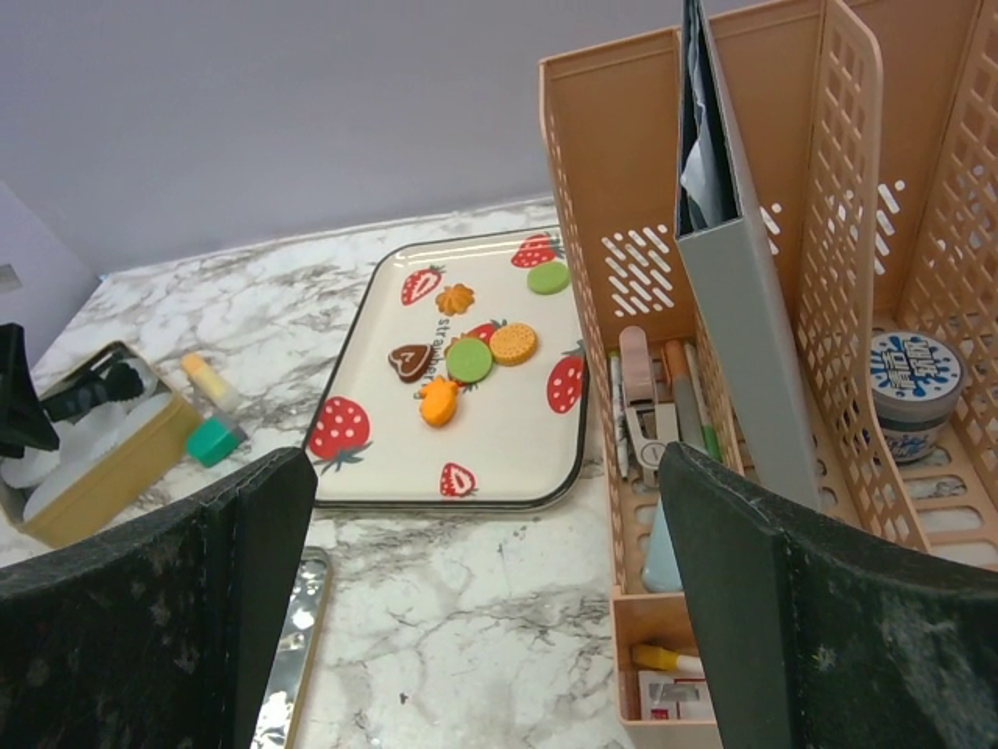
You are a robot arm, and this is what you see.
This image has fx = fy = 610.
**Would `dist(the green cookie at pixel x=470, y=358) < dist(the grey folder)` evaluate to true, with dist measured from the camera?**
No.

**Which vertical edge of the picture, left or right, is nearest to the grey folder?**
Right.

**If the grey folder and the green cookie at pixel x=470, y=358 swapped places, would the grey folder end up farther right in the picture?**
No.

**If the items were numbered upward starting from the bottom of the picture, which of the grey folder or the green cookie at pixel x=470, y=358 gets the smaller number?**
The green cookie.

